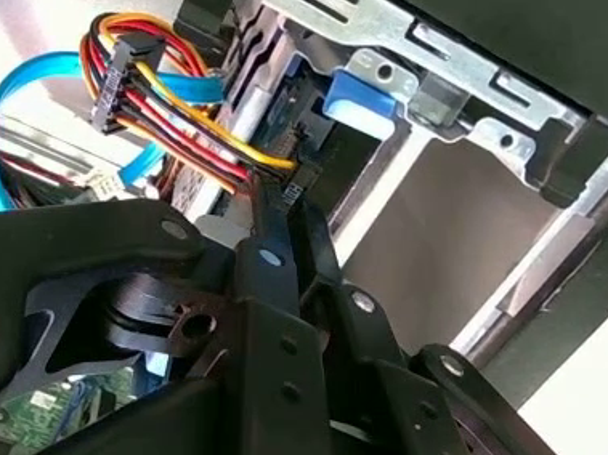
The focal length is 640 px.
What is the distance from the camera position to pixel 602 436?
453 mm

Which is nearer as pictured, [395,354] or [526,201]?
[395,354]

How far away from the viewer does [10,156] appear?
305 millimetres

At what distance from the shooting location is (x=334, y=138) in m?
0.163

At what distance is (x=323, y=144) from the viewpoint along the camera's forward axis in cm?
16.3

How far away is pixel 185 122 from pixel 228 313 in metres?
0.065

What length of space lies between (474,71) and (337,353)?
6.9cm

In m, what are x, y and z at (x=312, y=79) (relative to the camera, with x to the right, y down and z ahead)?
(0.002, -0.036, 0.159)

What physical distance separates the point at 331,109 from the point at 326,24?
0.021m

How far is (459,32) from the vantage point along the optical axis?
135 mm

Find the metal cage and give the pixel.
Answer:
[441,60]

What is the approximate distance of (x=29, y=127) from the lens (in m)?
0.301

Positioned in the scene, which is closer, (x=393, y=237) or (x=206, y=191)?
(x=206, y=191)

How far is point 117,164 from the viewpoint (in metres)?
0.316

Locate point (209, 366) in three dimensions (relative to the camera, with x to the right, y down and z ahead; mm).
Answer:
(-15, 22, 97)

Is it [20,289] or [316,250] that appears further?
[316,250]

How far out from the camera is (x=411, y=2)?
0.131 meters
